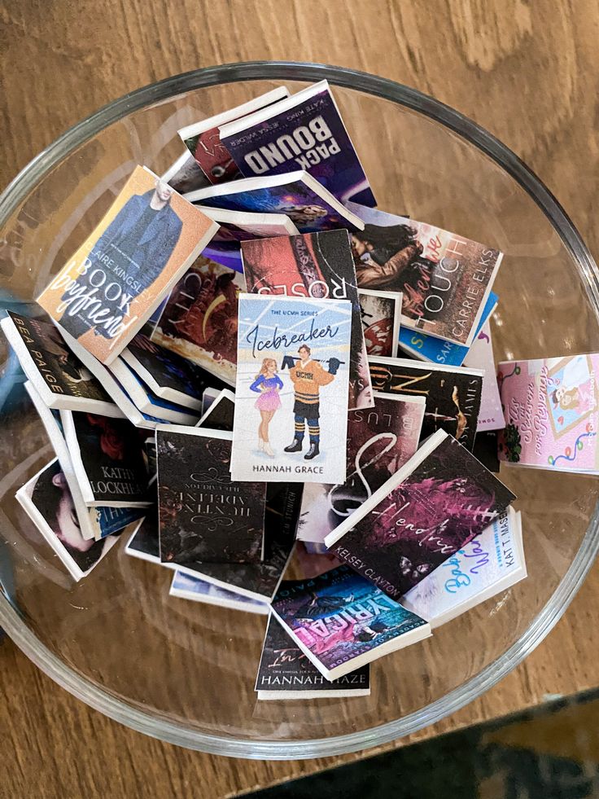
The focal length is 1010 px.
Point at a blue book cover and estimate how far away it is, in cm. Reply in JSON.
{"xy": [291, 388], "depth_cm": 20.8}
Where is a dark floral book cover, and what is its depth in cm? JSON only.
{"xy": [421, 516], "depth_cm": 21.7}
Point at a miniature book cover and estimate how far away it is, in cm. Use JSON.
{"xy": [127, 265], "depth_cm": 21.0}
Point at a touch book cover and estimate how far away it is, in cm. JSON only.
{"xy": [426, 271], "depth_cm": 22.5}
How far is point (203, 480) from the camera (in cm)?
21.3
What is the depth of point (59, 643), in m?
0.228
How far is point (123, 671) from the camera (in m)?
0.232
